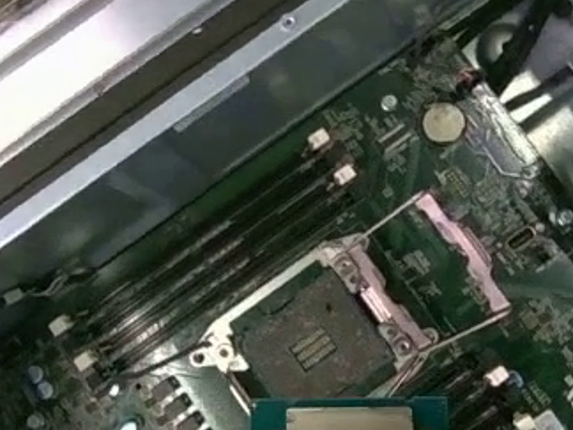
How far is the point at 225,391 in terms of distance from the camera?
333 mm

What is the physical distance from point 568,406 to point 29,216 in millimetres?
258

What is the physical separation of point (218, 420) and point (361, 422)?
0.604 feet

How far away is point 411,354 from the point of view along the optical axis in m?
0.325

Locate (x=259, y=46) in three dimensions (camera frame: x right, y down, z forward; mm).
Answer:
(-7, -46, 194)

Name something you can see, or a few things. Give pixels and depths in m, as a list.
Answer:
- cpu cover [448,250]: 0.333 m

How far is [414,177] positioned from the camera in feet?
1.105

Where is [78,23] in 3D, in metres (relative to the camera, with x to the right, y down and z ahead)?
(-0.110, -0.101, 0.376)

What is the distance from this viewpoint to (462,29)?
35.5 cm

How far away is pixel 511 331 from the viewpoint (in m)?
0.329

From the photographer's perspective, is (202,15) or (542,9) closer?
(542,9)

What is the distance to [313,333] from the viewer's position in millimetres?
331

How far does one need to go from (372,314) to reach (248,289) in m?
0.060

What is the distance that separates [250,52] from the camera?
0.637ft

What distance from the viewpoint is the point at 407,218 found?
0.336 meters

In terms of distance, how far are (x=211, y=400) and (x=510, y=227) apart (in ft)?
0.539

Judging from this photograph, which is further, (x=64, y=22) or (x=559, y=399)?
(x=64, y=22)

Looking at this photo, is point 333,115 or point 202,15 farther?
point 202,15
